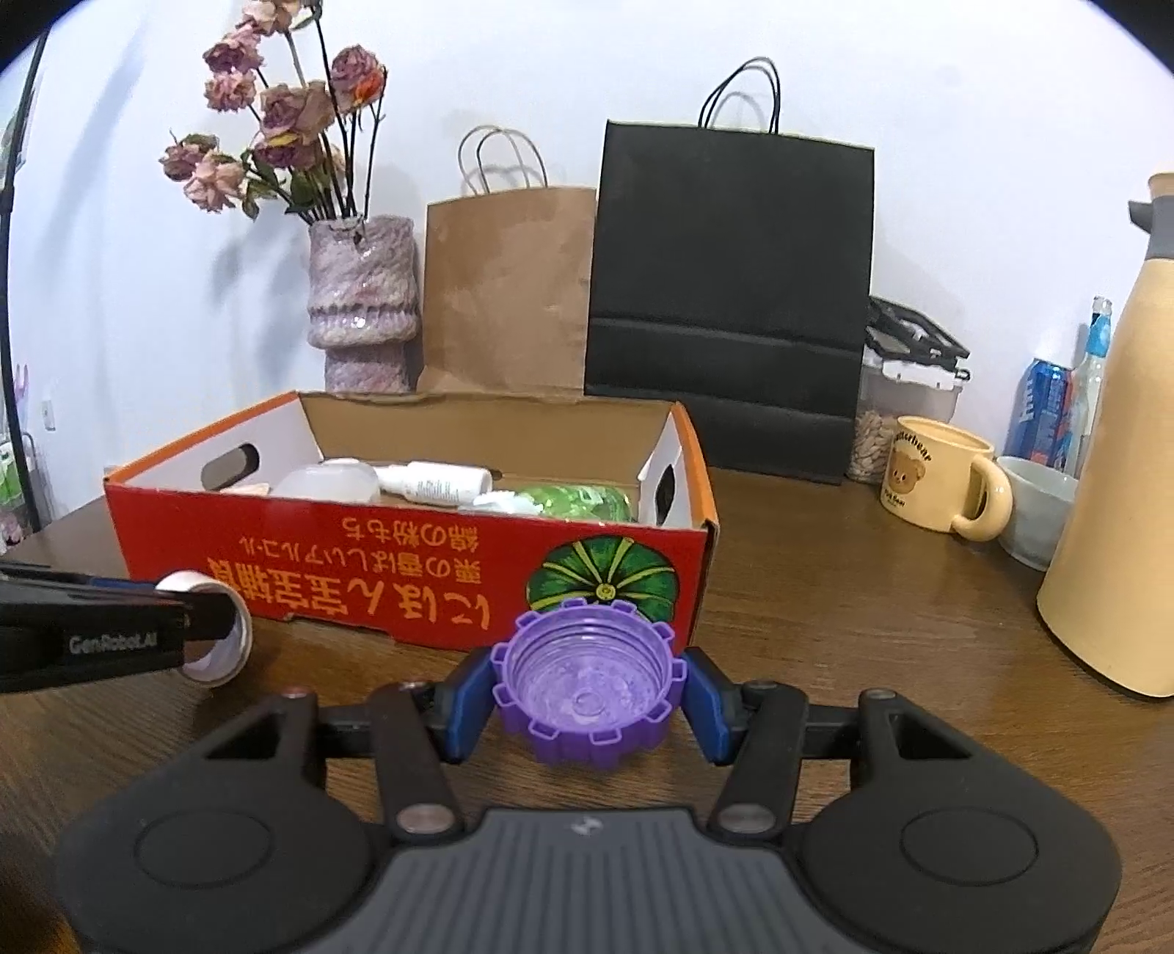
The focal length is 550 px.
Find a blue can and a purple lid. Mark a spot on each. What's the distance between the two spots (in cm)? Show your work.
Blue can: pixel (1041, 409), depth ≈ 44.9 cm
Purple lid: pixel (588, 677), depth ≈ 14.4 cm
Difference in the image plane ≈ 54.3 cm
Depth difference = 44.9 - 14.4 = 30.5 cm
Total distance = sqrt(difference in the image plane^2 + depth difference^2) = sqrt(54.3^2 + 30.5^2) = 62.3 cm
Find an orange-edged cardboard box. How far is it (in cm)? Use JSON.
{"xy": [422, 574], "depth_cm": 21.8}
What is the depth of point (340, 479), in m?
0.311
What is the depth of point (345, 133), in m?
0.403
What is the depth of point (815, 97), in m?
0.422
